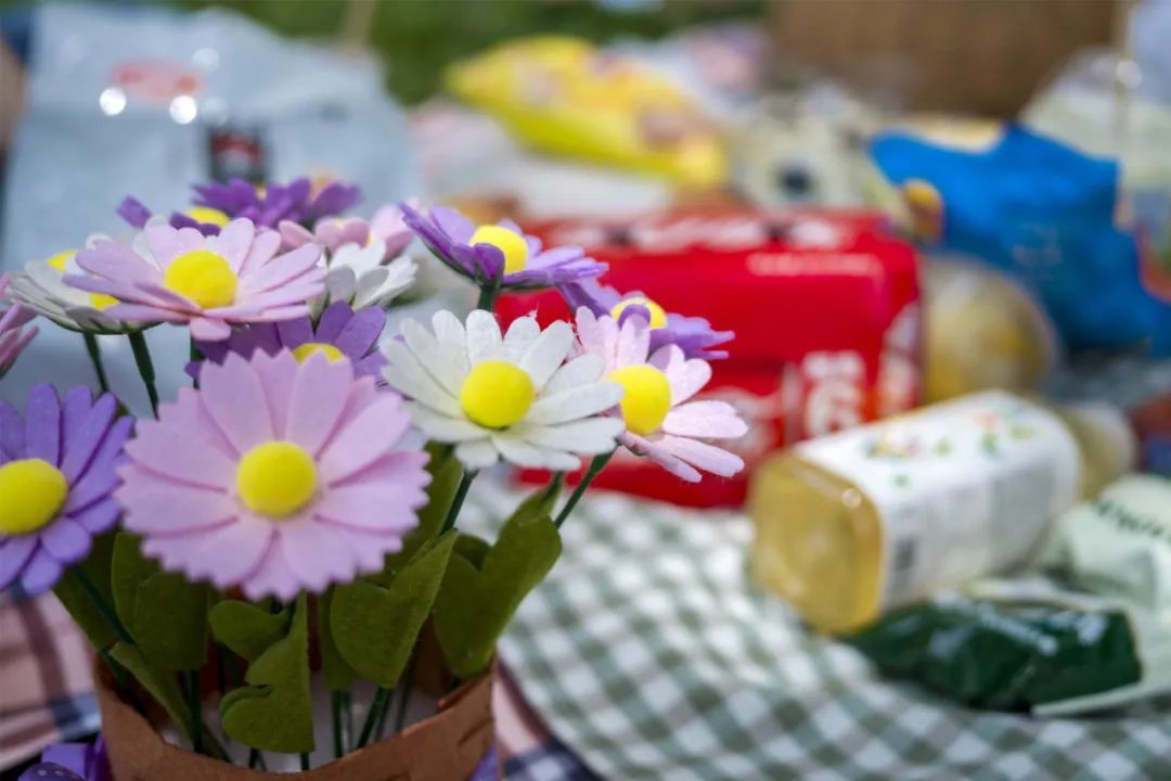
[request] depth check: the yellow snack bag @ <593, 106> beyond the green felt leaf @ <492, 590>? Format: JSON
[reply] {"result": true}
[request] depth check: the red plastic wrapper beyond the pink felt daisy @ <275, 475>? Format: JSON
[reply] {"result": true}
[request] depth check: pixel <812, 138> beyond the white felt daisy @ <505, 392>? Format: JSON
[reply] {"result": true}
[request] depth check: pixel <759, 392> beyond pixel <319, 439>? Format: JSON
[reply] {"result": true}
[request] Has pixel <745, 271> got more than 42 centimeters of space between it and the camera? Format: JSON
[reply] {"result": true}
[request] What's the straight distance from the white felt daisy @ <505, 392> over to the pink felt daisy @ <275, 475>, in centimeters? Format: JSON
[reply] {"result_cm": 5.6}
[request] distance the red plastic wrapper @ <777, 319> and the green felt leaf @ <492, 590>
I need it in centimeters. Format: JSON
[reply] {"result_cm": 35.5}
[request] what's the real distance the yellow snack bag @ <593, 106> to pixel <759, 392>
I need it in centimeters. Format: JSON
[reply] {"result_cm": 36.2}
